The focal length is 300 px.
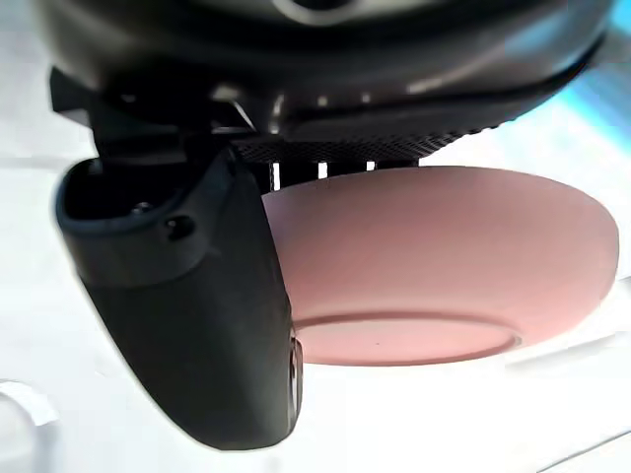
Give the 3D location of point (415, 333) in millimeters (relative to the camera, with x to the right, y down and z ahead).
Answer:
(43, 42, 138)

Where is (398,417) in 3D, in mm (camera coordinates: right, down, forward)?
(118, 267, 456)

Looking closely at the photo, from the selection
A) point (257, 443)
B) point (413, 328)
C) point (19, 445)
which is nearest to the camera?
point (257, 443)

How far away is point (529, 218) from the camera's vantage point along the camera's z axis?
78 mm

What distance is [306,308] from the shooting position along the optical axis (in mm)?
84

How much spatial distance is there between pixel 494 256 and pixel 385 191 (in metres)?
0.034

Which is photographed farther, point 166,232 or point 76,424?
point 76,424

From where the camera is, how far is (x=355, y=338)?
0.141 m

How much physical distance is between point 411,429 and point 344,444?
0.103 meters

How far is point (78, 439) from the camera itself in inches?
17.29

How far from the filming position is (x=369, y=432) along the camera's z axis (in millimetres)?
446

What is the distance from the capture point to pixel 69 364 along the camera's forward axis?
1.627 feet

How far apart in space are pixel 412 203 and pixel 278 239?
35 millimetres

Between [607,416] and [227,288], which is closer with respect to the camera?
[227,288]

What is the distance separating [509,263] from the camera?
81 mm

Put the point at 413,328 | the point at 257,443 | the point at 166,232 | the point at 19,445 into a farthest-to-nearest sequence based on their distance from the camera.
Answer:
the point at 19,445, the point at 413,328, the point at 257,443, the point at 166,232

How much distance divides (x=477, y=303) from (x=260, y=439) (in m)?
0.067

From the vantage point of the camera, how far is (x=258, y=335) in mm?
62

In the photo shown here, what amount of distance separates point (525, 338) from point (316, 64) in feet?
0.388

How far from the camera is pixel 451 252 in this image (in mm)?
78

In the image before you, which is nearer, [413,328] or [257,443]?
[257,443]

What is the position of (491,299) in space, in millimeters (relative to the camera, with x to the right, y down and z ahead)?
(48, 16, 84)
